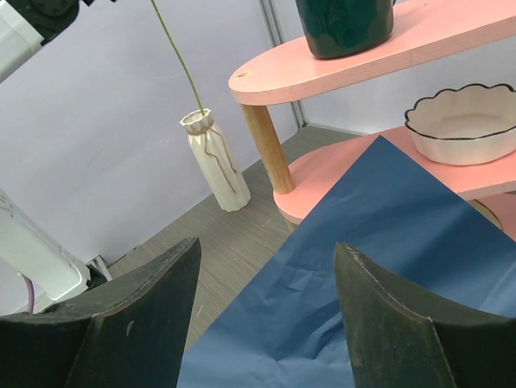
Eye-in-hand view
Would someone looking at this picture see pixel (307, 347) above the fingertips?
no
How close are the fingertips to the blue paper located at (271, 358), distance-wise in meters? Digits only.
0.394
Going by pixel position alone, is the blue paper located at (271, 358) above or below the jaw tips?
below
